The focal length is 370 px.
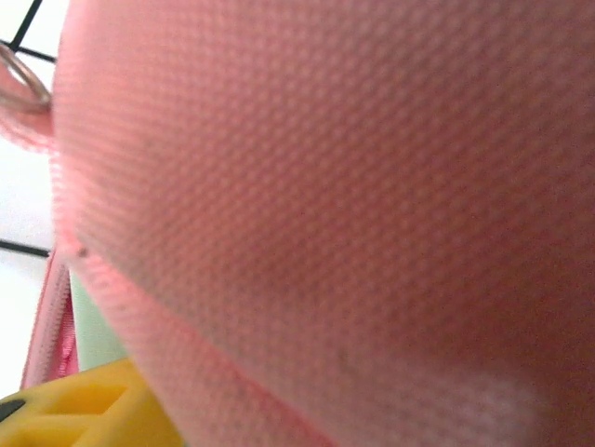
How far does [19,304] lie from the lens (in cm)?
16.3

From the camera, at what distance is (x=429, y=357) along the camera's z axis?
6.4cm

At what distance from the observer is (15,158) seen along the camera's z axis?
17.7 cm

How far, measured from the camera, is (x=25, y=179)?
17.6cm

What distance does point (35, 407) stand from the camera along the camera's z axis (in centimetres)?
6.3

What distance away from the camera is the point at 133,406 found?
6.3 centimetres

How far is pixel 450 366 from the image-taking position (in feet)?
0.208

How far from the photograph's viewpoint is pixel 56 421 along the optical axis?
0.196 feet

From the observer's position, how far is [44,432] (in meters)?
0.059
